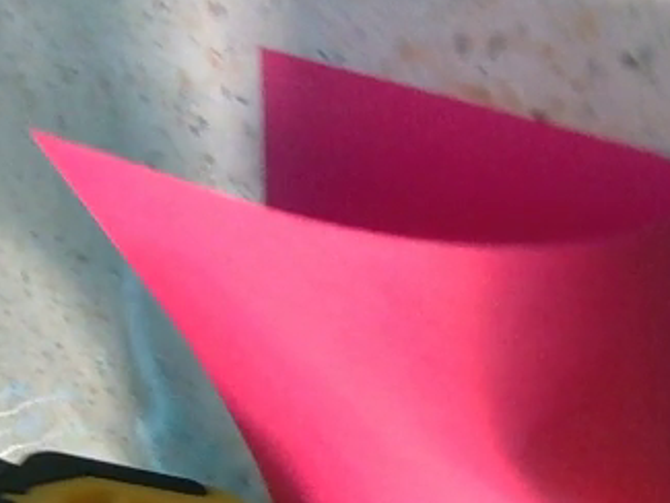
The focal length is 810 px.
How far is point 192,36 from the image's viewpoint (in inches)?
6.22

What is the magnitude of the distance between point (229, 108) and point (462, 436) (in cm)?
7.5

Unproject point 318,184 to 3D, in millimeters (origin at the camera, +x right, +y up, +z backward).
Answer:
(-2, 11, -135)

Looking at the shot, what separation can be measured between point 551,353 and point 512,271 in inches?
0.44

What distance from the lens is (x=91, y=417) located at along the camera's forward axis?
272 millimetres

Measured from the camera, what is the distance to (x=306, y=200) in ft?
0.46

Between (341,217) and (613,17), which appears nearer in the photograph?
(613,17)

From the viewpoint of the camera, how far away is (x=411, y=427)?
123 mm

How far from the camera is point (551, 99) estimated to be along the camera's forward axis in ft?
0.30

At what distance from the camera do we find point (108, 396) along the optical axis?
253 mm

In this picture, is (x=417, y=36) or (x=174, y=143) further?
(x=174, y=143)

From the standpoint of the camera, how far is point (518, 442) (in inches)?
4.08

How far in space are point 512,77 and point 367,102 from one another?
0.094 ft

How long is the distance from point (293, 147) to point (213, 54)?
28 mm

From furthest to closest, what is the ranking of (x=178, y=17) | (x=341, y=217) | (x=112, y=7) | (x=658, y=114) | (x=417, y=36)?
(x=112, y=7), (x=178, y=17), (x=341, y=217), (x=417, y=36), (x=658, y=114)

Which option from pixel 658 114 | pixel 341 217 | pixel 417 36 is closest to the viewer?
pixel 658 114

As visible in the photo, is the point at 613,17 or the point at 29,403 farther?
the point at 29,403

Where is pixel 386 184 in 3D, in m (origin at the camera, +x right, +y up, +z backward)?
(0.008, 0.010, -0.119)

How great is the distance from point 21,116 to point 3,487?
0.12 metres

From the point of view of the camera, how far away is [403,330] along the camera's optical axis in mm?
117

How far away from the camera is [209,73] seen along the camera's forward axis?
6.15 inches

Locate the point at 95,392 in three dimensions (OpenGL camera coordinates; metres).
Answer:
(-0.073, -0.044, -0.262)
